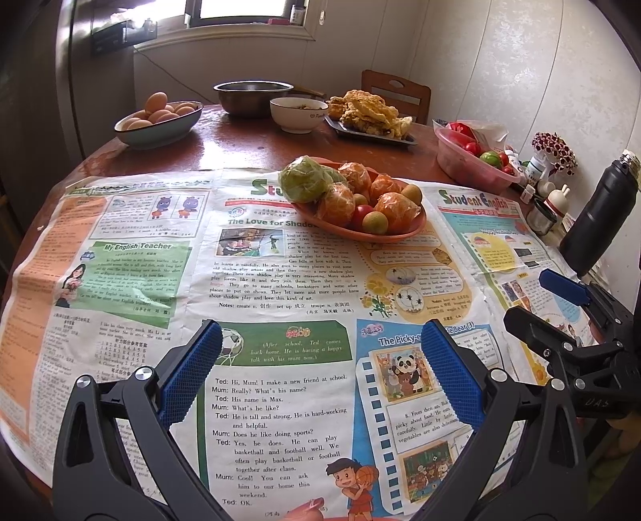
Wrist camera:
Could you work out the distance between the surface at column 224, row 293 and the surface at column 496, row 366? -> The 3D distance between the surface at column 224, row 293 and the surface at column 496, row 366 comes to 9.5 inches.
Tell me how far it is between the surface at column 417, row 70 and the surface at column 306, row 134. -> Measured in 3D, the distance from the surface at column 417, row 70 to the surface at column 306, row 134 is 48.4 inches.
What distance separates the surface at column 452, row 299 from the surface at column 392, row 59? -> The surface at column 452, row 299 and the surface at column 392, row 59 are 59.0 inches apart.
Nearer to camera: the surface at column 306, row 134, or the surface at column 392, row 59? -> Looking at the surface at column 306, row 134 and the surface at column 392, row 59, the camera sits closer to the surface at column 306, row 134.
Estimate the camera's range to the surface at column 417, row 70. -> The surface at column 417, row 70 appears at a camera distance of 42.3 inches.
